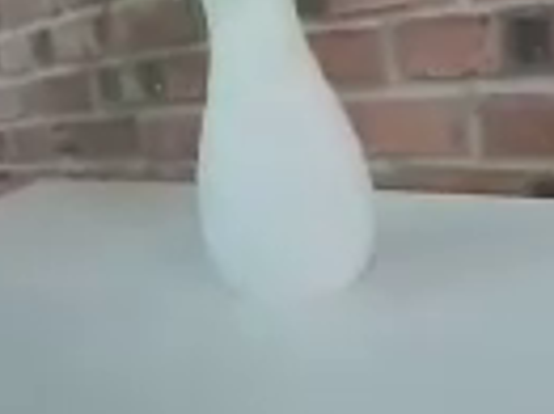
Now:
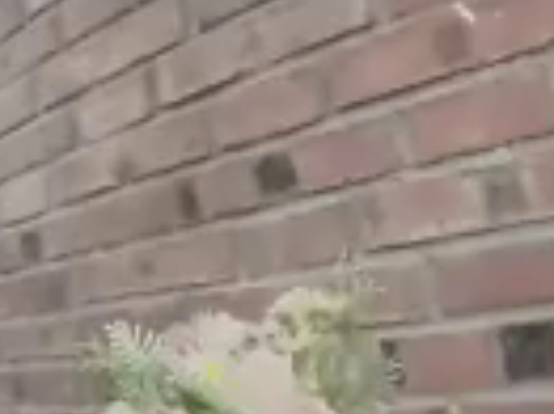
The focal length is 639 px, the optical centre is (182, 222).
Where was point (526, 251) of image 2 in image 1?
out of view
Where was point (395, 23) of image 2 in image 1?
out of view
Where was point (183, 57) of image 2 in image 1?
out of view
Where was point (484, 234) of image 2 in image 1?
out of view
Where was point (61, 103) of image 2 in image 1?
out of view
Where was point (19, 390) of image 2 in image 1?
out of view
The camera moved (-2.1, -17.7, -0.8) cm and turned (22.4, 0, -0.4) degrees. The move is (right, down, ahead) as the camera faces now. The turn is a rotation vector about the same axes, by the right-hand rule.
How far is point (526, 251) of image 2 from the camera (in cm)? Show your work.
In image 1: out of view, so can't triangulate
Depth by eye ≈ 43.4 cm
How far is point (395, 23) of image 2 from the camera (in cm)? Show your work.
In image 1: out of view, so can't triangulate
Depth by eye ≈ 48.5 cm
